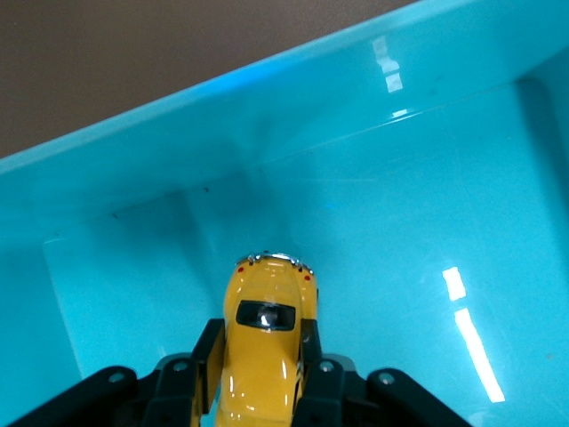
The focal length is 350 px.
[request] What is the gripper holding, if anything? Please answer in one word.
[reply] Car
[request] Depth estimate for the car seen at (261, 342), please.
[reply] 147 millimeters.
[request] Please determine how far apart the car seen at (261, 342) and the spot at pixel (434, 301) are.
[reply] 95 millimeters.
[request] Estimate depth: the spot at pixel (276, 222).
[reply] 189 millimeters.
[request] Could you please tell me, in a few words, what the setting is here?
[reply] A blue plastic bin on a brown surface
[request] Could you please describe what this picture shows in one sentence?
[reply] A black two-fingered gripper holds a shiny yellow toy car over a glossy blue plastic bin that is otherwise empty, with a brown surface visible beyond its rim.
